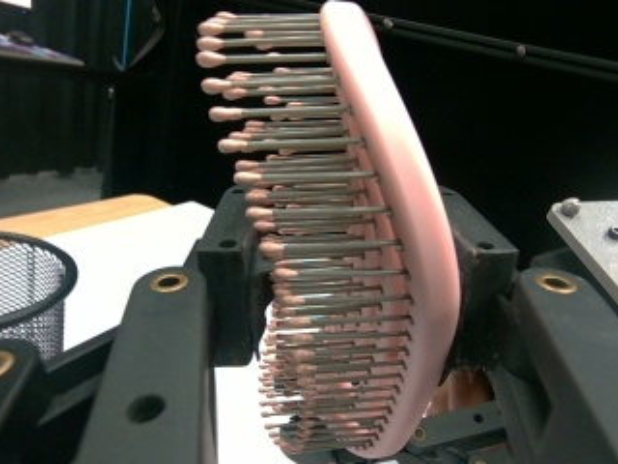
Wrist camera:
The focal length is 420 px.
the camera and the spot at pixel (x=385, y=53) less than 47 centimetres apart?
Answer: No.
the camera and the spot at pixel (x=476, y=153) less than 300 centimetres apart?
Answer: Yes.
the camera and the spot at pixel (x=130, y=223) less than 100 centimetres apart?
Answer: Yes.
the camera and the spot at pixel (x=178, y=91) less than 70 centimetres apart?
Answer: No.
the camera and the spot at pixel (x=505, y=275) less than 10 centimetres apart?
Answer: Yes.
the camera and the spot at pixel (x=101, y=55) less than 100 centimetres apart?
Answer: No.
